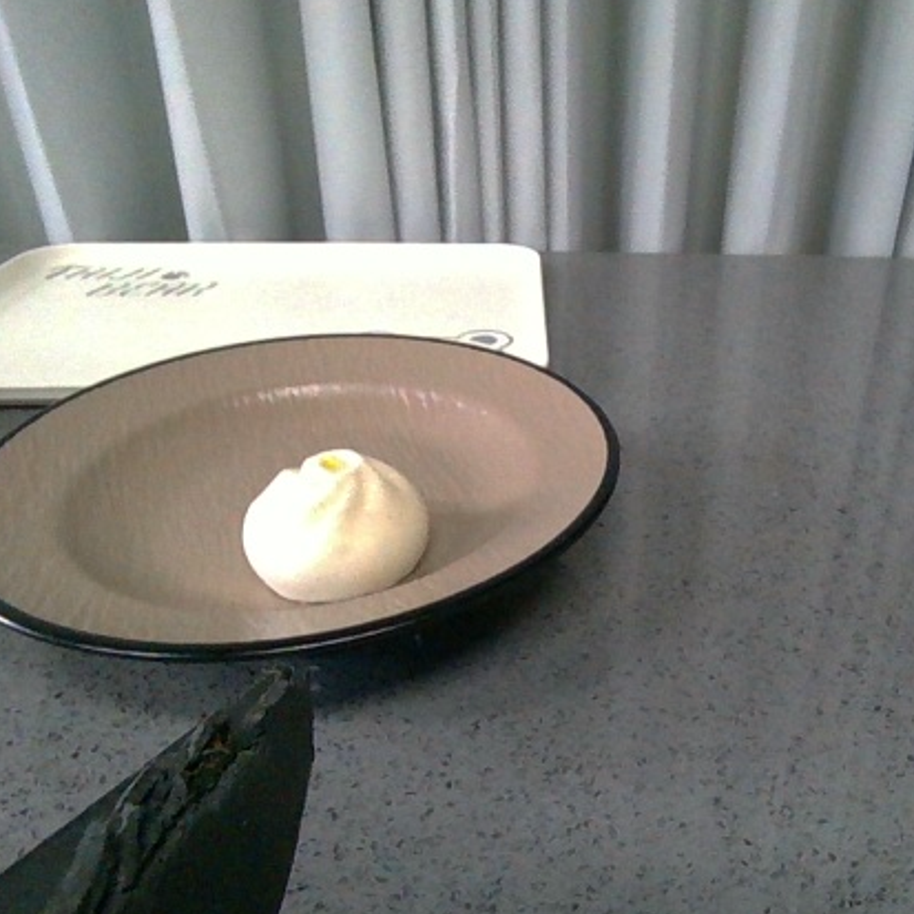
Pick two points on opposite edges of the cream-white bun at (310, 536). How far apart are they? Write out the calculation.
Physical span ≈ 5.6 cm
Endpoints: (249, 560), (421, 495)
Span in pixels = √((421 - 249)² + (560 - 495)²) = 184 px
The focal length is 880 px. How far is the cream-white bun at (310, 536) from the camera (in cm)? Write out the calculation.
Distance from the camera = focal length × physical span / span in pixels = 880 × 5.6 / 184 = 26.8 cm
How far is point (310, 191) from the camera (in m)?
0.73
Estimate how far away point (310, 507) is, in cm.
26.1
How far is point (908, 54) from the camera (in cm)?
65.1
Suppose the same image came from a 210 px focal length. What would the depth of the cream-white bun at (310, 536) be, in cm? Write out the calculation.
Distance from the camera = focal length × physical span / span in pixels = 210 × 5.6 / 184 = 6.4 cm
